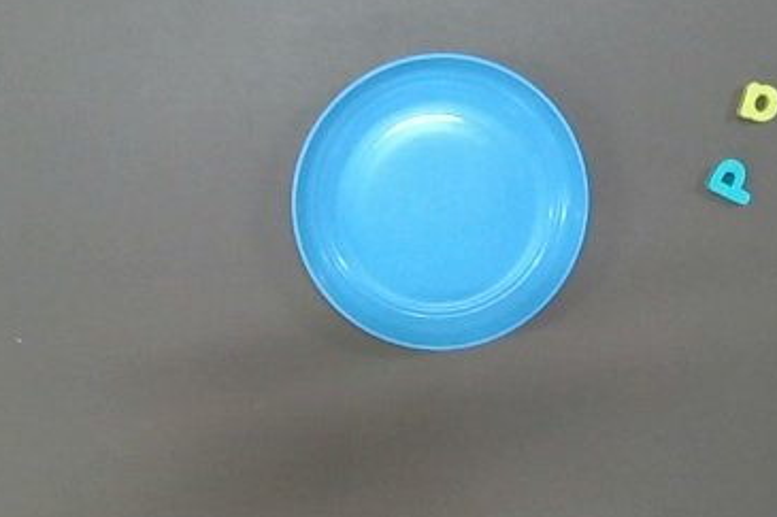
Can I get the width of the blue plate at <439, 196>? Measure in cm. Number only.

19.7

